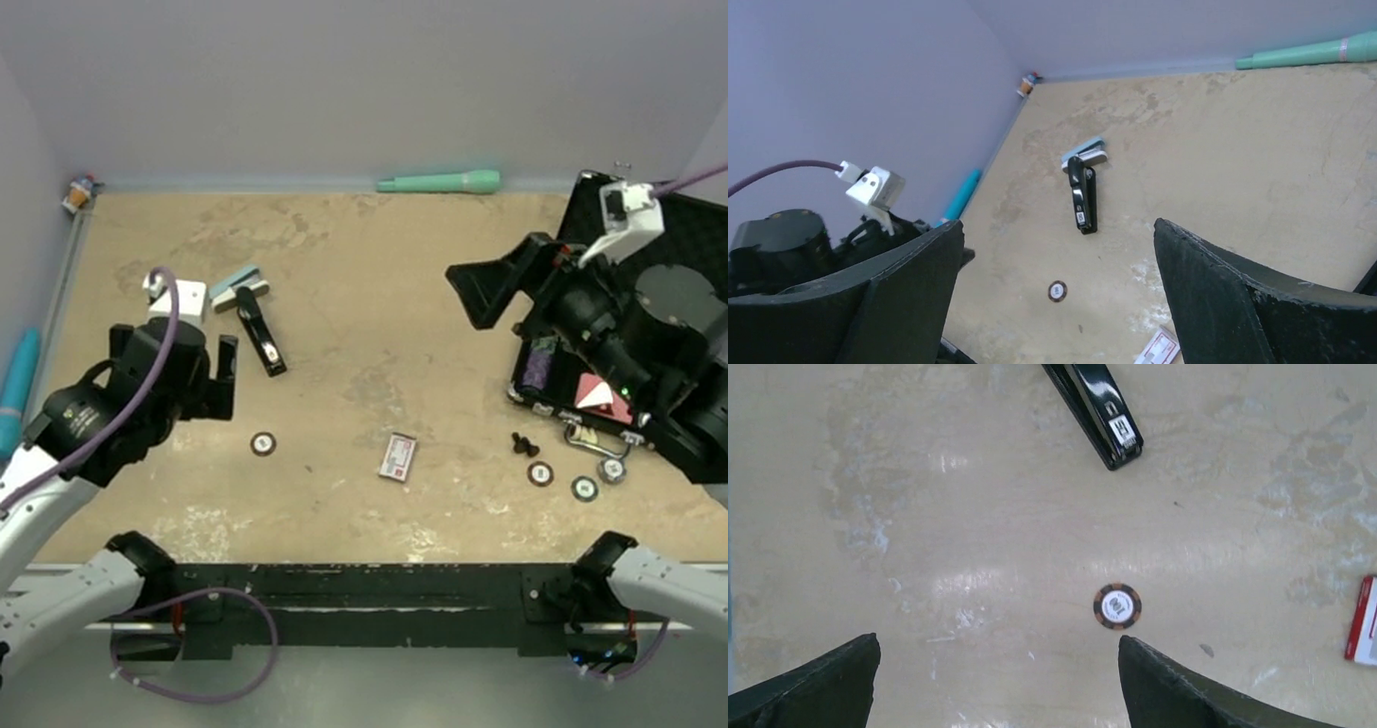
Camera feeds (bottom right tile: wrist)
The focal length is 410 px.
TCP to the stapler located at <1090, 400> along tool axis (inches): 8.9
sideways offset of the stapler located at <1090, 400> from fingertips (inches; use signs: + is right): +2.4
